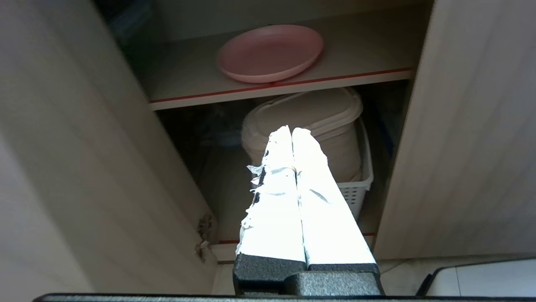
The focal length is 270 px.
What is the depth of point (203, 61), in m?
0.55
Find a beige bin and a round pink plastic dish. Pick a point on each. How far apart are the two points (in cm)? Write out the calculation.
Beige bin: at (323, 111), depth ≈ 52.7 cm
Round pink plastic dish: at (269, 53), depth ≈ 52.6 cm
Difference across the image ≈ 15.3 cm
Depth difference = 52.7 - 52.6 = 0.1 cm
Total distance = √(difference across the image² + depth difference²) = √(15.3² + 0.1²) = 15.3 cm
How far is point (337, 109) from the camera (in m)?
0.52
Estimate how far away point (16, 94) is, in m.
0.25
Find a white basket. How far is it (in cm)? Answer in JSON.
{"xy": [354, 189], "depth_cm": 56.5}
